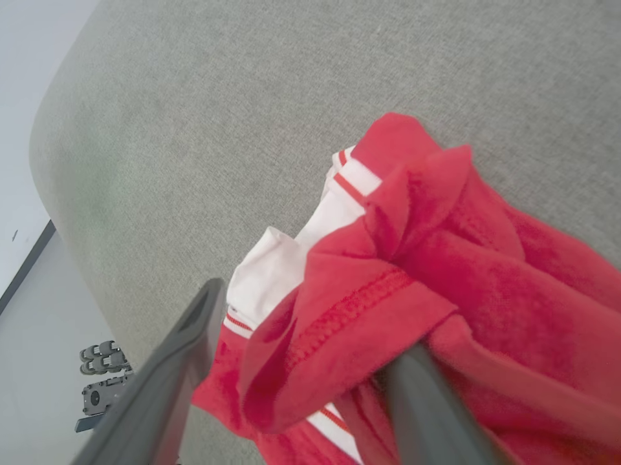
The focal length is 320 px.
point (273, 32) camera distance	215 mm
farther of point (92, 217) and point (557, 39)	point (92, 217)
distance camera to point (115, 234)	255 mm
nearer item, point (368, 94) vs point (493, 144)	point (493, 144)
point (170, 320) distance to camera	215 mm
